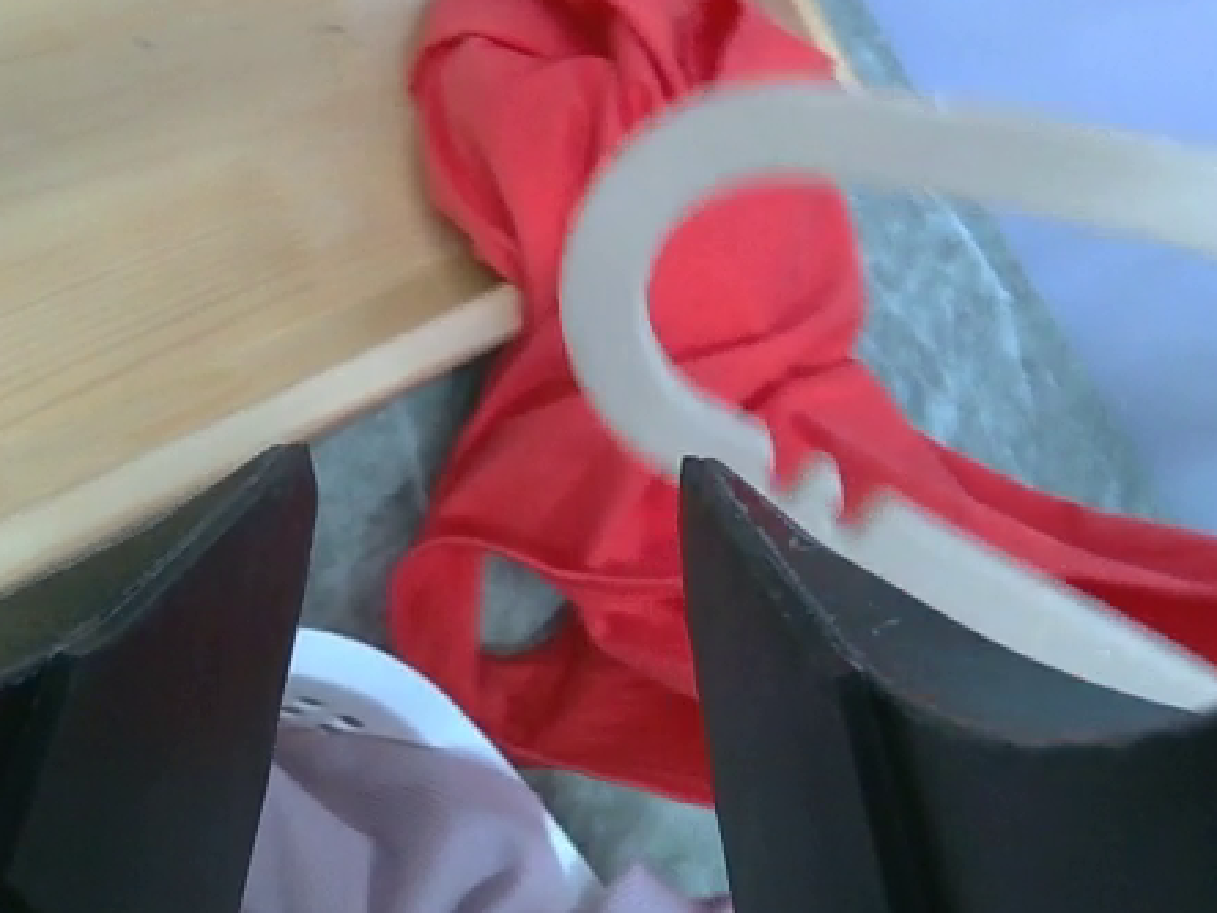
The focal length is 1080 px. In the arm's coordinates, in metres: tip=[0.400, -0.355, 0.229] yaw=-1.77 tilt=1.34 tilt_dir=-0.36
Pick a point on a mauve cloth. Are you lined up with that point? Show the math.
Mauve cloth: at (404, 878)
Spot straight below the gripper: (133, 645)
Error right in the picture ≈ 0.041 m
Error up in the picture ≈ -0.056 m
Picture right, in the arm's axes = (cos(yaw), sin(yaw)) = (cos(-1.77), sin(-1.77)) = (-0.198, -0.980)
Picture up, in the arm's axes = (-sin(yaw), cos(yaw)) = (0.980, -0.198)
Move = error right * picture right + error up * picture up = 0.041 * (-0.198, -0.980) + (-0.056) * (0.980, -0.198) = (-0.063, -0.029) m
New position = tip + move = (0.400, -0.355) + (-0.063, -0.029) = (0.337, -0.384) m
Distance to move = sqrt((-0.063)^2 + (-0.029)^2) = 0.069 m
Lined up (within 0.02 m)? 0.069 >= 0.02, so no
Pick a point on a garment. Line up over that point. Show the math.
Garment: at (574, 20)
Spot straight below the gripper: (133, 645)
Error right in the picture ≈ 0.109 m
Error up in the picture ≈ 0.230 m
Picture right, in the arm's axes = (cos(yaw), sin(yaw)) = (cos(-1.77), sin(-1.77)) = (-0.198, -0.980)
Picture up, in the arm's axes = (-sin(yaw), cos(yaw)) = (0.980, -0.198)
Move = error right * picture right + error up * picture up = 0.109 * (-0.198, -0.980) + 0.230 * (0.980, -0.198) = (0.204, -0.152) m
New position = tip + move = (0.400, -0.355) + (0.204, -0.152) = (0.604, -0.507) m
Distance to move = sqrt(0.204^2 + (-0.152)^2) = 0.254 m
Already lined up (within 0.02 m)? 0.254 >= 0.02, so no
